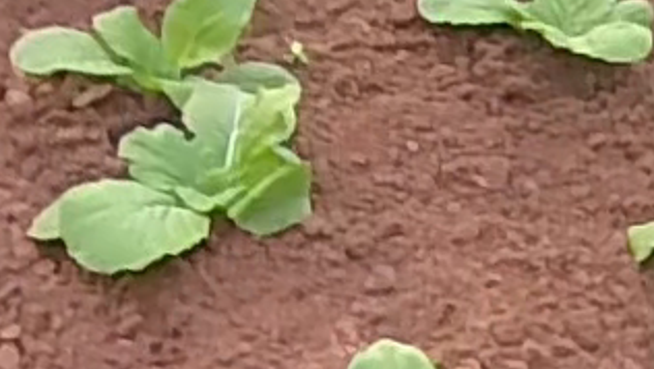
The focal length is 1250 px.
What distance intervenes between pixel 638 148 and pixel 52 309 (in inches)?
19.42

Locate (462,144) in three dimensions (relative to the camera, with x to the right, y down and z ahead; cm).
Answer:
(11.2, -3.3, 103.5)

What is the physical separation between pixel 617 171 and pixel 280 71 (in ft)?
0.974

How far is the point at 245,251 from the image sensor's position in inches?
36.11

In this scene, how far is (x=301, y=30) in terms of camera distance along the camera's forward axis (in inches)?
46.40

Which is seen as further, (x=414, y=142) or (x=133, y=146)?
(x=414, y=142)

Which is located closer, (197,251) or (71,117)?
(197,251)

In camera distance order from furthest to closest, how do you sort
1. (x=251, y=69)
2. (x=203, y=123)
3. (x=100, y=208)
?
(x=251, y=69)
(x=203, y=123)
(x=100, y=208)

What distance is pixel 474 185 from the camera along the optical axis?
1008 millimetres

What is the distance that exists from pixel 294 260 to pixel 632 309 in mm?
248

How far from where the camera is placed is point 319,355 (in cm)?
85.6

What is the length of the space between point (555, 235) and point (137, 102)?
34.7 centimetres

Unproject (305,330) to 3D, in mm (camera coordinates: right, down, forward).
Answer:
(-15, 101, 879)

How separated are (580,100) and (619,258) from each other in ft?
0.671

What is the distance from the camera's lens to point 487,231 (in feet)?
3.169

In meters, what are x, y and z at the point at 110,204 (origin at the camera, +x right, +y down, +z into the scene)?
(-0.147, 0.013, 0.873)

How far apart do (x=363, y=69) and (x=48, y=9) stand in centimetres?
29.0

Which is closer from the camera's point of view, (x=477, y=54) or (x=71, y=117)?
(x=71, y=117)

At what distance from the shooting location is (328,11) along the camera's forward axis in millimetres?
1189

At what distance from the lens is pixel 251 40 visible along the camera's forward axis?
1.135 m

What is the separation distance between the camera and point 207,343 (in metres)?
0.852

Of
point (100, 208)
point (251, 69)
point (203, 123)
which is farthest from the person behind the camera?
point (251, 69)

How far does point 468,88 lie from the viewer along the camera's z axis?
1.082 m
